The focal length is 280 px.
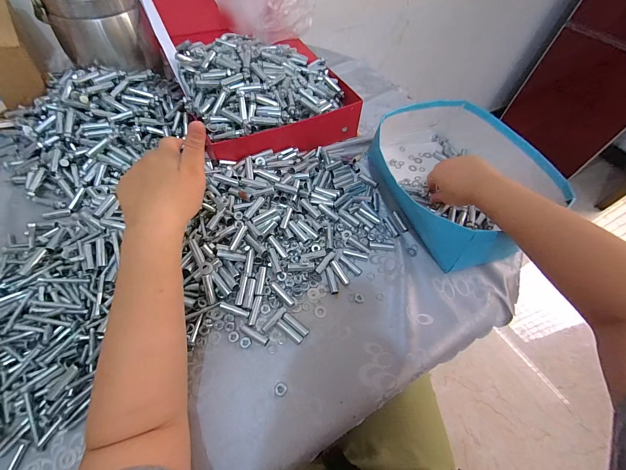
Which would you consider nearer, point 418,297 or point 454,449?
point 418,297

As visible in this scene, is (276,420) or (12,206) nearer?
(276,420)

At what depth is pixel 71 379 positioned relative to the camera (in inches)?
11.73

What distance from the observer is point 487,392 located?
1.030 metres

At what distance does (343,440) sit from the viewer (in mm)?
473

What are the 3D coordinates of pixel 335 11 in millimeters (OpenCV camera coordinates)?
(72, -717, 892)

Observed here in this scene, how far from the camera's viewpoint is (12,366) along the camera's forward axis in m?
0.309

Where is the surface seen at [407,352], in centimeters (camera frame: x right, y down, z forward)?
(12.2, 15.2, 35.9)

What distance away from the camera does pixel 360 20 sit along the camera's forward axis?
942 mm

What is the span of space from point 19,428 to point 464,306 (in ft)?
1.768

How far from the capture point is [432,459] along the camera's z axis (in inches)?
17.58

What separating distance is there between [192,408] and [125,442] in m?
0.082

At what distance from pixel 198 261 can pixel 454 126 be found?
1.799 ft

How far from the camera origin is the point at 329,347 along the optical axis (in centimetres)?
35.3

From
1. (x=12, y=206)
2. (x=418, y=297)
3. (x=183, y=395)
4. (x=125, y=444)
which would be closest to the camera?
(x=125, y=444)

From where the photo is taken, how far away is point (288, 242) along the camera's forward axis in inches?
16.52

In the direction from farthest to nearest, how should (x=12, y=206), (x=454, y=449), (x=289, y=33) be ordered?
(x=454, y=449) → (x=289, y=33) → (x=12, y=206)

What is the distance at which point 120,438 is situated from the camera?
231 millimetres

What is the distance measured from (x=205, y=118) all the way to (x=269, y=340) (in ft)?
1.185

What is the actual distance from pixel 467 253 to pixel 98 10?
0.725 metres

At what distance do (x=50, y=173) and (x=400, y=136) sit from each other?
2.024ft

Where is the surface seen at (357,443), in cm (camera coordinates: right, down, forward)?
(7.4, 34.4, 46.1)
